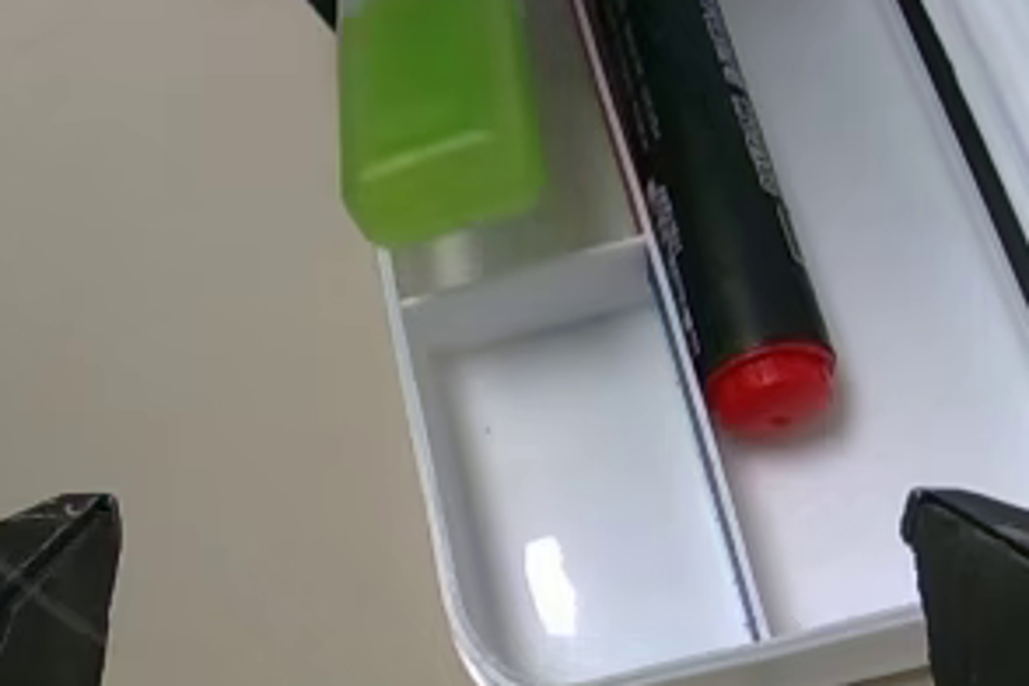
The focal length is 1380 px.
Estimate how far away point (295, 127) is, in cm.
23.5
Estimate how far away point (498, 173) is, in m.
0.179
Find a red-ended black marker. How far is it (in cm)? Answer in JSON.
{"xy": [757, 341], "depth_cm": 17.9}
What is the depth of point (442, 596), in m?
0.185
